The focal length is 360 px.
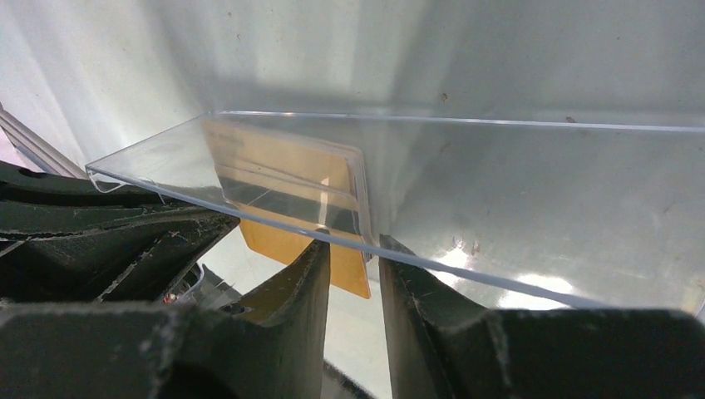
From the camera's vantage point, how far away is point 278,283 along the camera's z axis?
0.09 metres

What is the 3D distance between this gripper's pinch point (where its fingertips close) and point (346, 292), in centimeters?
6.4

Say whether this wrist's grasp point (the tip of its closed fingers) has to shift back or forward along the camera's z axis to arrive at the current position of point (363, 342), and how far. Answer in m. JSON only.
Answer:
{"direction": "forward", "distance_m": 0.074}

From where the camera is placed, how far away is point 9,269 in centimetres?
12.7

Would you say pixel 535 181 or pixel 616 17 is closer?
pixel 616 17

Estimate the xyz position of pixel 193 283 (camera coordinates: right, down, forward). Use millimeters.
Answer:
(-158, 81, 348)

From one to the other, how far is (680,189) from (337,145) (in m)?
0.10

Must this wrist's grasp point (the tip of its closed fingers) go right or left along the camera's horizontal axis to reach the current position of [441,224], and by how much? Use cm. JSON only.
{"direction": "right", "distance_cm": 3.3}

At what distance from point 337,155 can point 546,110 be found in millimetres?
76

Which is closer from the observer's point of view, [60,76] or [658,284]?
[658,284]

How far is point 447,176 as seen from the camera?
12.1 centimetres

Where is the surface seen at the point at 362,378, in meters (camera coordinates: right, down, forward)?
(0.005, 0.128, 0.256)

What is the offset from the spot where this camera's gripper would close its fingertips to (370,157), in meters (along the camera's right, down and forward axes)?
(0.006, -0.034, -0.013)

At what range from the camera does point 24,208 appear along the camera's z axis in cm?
12.7

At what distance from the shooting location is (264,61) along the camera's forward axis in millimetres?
141

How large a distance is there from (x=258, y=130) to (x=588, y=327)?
15.0 centimetres

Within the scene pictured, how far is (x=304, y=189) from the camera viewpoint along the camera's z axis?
14.4 centimetres

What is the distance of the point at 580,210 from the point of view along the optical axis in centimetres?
10.2

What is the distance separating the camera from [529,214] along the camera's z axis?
111mm

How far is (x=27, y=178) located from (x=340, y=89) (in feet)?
0.43

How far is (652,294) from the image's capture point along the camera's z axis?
4.04 inches

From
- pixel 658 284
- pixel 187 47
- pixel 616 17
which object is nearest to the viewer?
pixel 616 17

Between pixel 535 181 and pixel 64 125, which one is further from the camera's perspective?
pixel 64 125

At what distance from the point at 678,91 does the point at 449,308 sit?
68mm

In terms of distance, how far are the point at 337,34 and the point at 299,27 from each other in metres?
0.02

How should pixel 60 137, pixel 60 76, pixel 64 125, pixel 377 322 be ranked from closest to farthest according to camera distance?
pixel 377 322
pixel 60 76
pixel 64 125
pixel 60 137

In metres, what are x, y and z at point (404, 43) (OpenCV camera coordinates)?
(0.014, -0.046, 0.105)
